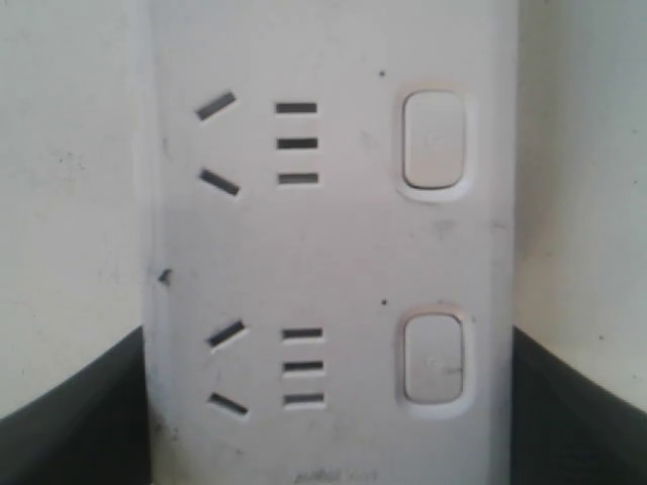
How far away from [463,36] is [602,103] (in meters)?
0.067

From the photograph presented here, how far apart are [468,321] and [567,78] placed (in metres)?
0.078

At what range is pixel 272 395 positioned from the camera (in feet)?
0.262

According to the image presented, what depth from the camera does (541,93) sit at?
127 millimetres

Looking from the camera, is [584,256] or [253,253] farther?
[584,256]

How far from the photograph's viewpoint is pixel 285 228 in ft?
0.254

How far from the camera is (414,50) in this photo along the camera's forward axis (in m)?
0.076

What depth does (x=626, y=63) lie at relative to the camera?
0.121m

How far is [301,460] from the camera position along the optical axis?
64mm

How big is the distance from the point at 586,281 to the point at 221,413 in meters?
0.101

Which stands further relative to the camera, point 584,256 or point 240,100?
point 584,256

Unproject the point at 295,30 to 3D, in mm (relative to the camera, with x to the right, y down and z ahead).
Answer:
(-4, -28, 75)

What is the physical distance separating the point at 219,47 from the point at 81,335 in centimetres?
12.6

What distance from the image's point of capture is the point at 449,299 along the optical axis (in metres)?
0.080

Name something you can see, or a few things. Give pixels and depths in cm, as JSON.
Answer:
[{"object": "power strip", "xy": [324, 254], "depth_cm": 7.8}]

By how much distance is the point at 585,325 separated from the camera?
0.434ft

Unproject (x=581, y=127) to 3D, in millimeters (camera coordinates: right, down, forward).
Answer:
(66, -23, 127)
